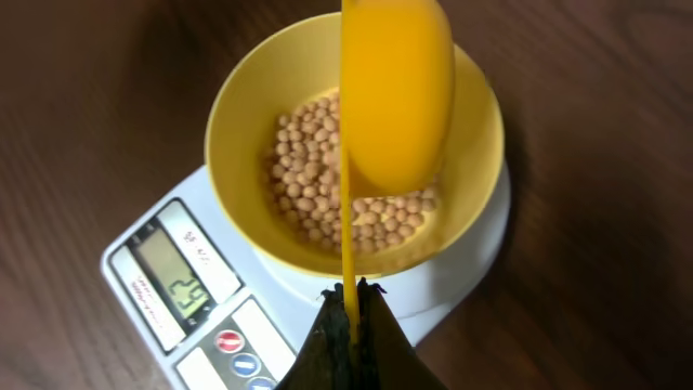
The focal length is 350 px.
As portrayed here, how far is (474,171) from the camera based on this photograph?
0.146 m

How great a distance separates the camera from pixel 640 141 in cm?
22.4

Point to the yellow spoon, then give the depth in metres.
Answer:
(395, 92), 0.094 metres

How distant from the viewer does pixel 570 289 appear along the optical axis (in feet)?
0.648

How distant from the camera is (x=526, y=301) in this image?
7.75 inches

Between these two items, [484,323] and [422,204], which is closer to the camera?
[422,204]

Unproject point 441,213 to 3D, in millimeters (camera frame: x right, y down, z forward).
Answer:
(45, 10, 162)

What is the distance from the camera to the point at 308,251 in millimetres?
152

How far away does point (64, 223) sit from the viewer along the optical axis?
22.6 centimetres

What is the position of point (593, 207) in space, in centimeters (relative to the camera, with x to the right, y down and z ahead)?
(15.2, 0.9, 21.2)

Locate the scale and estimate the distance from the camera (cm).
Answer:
(244, 275), 18.8 cm

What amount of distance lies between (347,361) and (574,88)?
0.257m

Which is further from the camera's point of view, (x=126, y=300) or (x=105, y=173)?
(x=105, y=173)

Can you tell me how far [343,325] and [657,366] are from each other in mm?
210

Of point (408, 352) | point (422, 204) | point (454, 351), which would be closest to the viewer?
point (408, 352)

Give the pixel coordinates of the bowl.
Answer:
[234,119]

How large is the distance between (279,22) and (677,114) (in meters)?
0.282

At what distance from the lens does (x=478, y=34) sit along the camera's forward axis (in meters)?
0.256

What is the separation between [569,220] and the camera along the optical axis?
210mm

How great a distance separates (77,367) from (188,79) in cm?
19.5
